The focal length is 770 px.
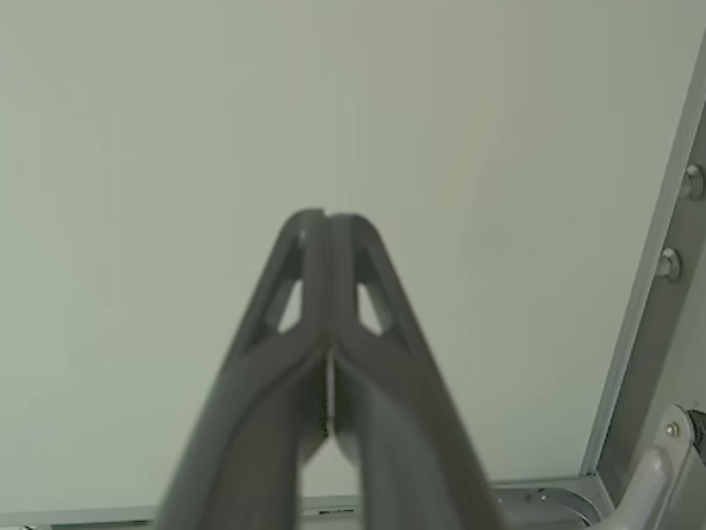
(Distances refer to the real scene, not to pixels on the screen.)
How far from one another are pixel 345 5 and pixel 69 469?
589 mm

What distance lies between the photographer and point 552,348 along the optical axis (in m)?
0.861

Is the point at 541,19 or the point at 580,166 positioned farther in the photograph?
the point at 580,166

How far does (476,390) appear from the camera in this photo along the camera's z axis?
880 millimetres

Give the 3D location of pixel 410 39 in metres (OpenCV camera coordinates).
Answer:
(0.049, -0.191, 0.635)

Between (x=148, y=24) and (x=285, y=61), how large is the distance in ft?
0.385

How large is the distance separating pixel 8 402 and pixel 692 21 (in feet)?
2.466

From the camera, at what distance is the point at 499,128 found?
696 millimetres

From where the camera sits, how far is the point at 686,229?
2.822 ft

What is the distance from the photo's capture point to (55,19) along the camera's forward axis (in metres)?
0.576

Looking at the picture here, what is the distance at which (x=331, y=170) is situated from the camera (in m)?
0.696

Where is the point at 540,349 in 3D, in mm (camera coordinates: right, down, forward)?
(202, 90, 862)

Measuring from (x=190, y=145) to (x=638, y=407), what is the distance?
646 millimetres

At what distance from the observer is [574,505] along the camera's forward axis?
0.965 metres

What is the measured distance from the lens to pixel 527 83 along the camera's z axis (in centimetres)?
67.5

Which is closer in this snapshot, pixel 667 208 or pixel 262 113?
pixel 262 113

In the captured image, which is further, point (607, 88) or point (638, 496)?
point (638, 496)

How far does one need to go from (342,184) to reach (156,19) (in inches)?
8.85

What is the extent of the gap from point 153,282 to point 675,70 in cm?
52.1

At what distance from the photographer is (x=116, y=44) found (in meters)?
0.597

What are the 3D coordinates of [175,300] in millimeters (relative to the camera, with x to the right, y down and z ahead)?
(-174, 34, 750)
